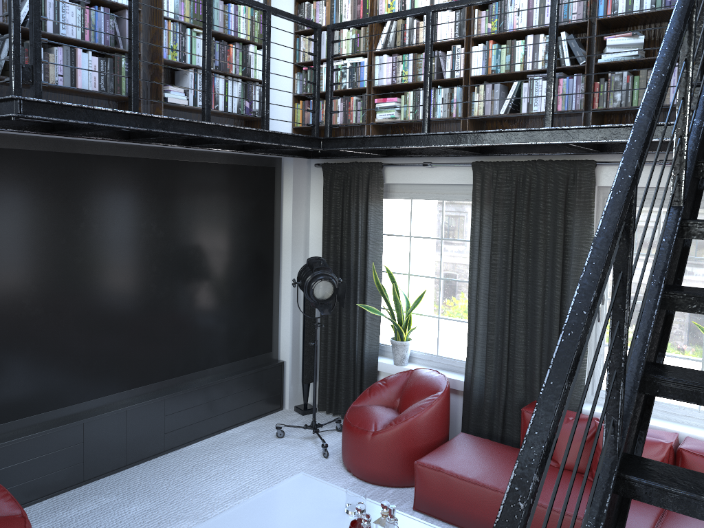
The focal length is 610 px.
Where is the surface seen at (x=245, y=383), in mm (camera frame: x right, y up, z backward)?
(-963, -1294, -5487)

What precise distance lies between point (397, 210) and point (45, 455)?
332cm

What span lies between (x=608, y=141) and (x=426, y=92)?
1.23 m

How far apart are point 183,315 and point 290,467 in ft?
4.86

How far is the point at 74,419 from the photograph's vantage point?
4.26m

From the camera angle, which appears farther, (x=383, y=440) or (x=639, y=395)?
(x=383, y=440)

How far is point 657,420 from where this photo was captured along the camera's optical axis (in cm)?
419

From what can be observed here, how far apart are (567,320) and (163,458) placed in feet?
14.6

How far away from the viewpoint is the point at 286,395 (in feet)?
19.4

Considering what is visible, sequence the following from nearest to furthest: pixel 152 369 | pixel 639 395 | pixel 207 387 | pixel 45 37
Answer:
pixel 639 395 → pixel 45 37 → pixel 152 369 → pixel 207 387

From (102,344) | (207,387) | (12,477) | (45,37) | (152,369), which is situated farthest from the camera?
(207,387)

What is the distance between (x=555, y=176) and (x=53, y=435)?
12.8ft

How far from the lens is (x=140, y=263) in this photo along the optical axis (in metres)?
4.64

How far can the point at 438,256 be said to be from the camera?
5.27 meters

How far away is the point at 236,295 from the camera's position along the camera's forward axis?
544 cm

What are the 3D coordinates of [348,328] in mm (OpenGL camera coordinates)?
(-29, -824, -5616)

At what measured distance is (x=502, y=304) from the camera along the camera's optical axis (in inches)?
185

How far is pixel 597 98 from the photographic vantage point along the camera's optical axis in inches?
158

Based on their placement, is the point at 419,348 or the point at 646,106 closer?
the point at 646,106

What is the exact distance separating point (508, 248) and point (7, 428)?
366 cm

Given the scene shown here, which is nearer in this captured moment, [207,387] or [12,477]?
[12,477]

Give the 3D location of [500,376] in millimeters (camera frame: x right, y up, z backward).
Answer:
(1150, -1062, -4728)

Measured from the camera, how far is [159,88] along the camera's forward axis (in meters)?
4.23
